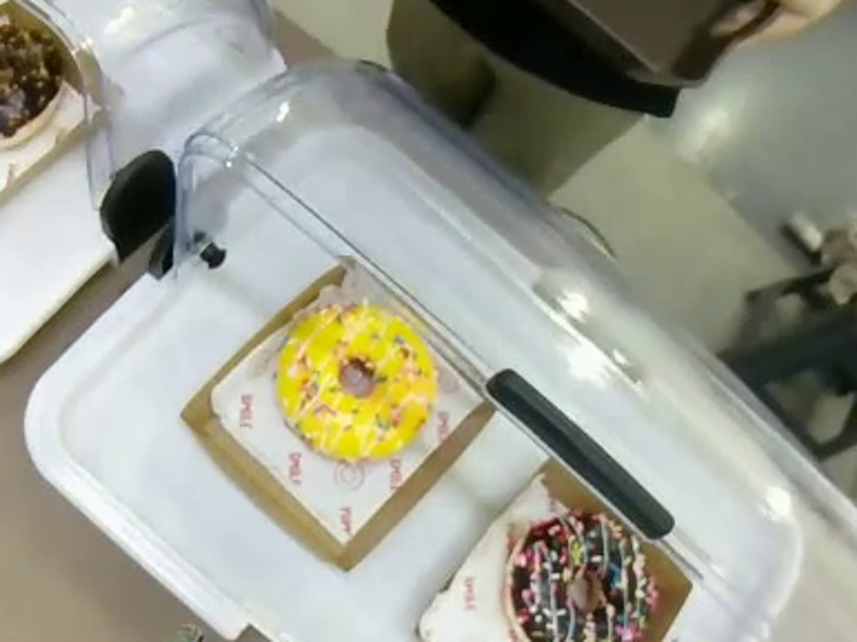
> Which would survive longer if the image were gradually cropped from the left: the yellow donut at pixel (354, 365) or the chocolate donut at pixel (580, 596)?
the chocolate donut
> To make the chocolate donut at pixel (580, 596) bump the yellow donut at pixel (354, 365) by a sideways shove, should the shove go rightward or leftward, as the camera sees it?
leftward
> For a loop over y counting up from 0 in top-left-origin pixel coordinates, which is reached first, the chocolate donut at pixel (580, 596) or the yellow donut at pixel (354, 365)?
the yellow donut
